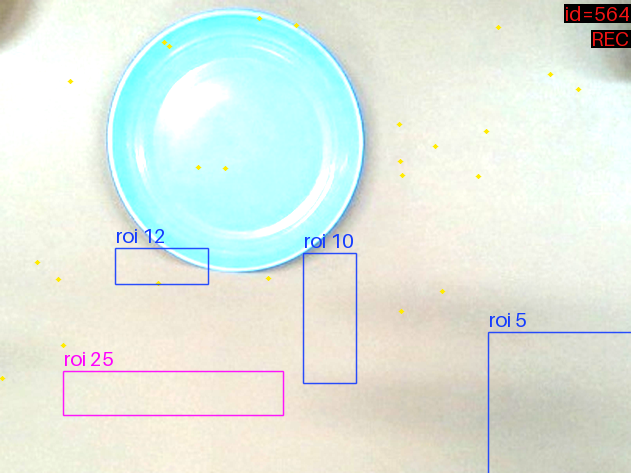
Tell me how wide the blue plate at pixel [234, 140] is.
Around 20.0 centimetres
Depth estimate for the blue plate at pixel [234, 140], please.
Around 48.9 centimetres
